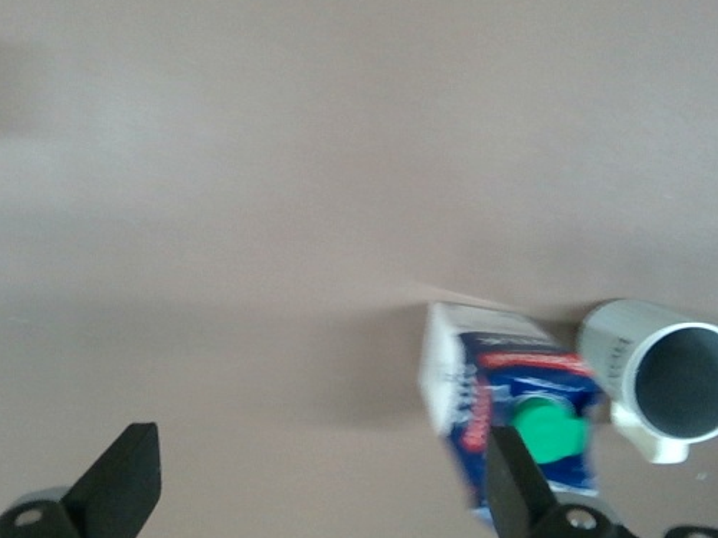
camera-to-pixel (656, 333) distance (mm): 368
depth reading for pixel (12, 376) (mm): 480
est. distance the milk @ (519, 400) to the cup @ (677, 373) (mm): 229
